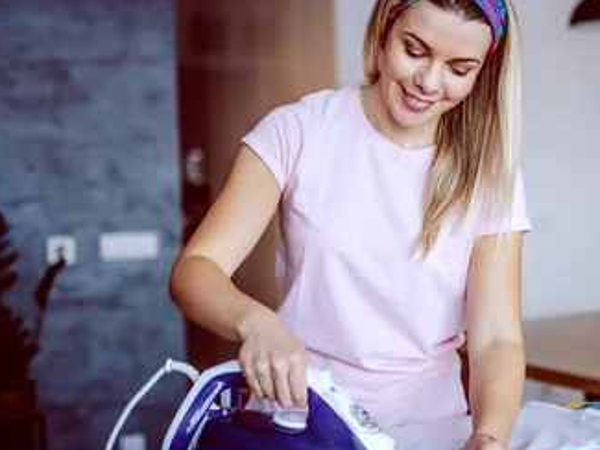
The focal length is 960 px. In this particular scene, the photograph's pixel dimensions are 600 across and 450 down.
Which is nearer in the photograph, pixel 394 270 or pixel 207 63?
pixel 394 270

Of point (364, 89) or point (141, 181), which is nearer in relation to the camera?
point (364, 89)

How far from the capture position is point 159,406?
140 inches

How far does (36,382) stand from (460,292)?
221 cm

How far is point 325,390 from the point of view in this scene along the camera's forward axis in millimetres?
1035

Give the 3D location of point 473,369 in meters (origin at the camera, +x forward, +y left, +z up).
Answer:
(1.30, -0.24, -0.20)

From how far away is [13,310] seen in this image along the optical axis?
3.34 meters

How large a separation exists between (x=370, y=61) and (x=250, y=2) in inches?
197

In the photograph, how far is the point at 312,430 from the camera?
1.03 meters

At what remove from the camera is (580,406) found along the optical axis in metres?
1.44

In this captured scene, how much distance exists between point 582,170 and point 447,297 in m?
3.42

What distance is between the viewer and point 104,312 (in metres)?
3.46

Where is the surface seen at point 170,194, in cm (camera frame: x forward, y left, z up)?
(350, 46, 11)

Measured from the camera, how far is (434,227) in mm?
1301

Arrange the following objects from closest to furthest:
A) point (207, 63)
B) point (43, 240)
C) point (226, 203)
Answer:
point (226, 203)
point (43, 240)
point (207, 63)

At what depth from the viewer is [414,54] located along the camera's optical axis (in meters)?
1.24

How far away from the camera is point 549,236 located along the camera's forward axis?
4.46 meters

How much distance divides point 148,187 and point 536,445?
249cm

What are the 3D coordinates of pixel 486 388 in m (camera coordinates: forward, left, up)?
(1.25, -0.24, -0.21)

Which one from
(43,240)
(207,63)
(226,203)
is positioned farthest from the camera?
(207,63)

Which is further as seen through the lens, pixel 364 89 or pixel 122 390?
pixel 122 390

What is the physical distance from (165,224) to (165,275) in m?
0.19

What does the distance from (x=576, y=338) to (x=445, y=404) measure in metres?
1.44
